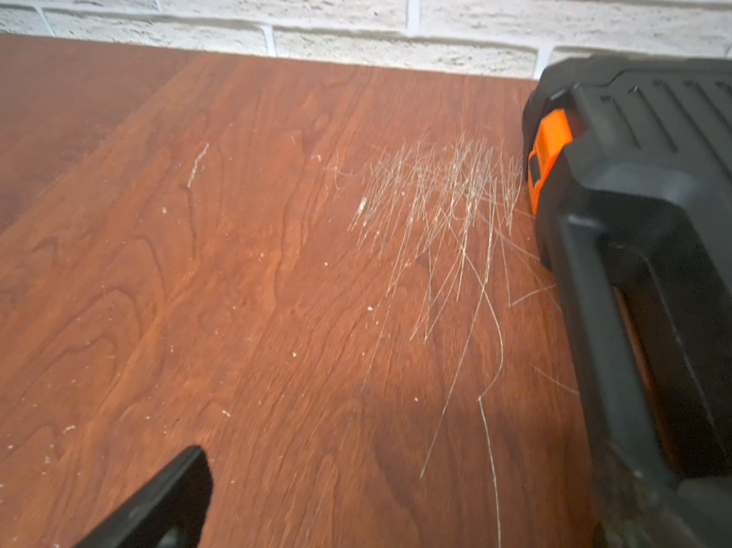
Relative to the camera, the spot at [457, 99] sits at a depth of 335 mm.
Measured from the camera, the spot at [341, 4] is 400 mm away.
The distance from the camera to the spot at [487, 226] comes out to 242 mm.
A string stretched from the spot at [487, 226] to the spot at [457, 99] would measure 152 mm.
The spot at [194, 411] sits 198 mm from the camera.
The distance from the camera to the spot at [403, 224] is 250 mm.
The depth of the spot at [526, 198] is 253 mm.
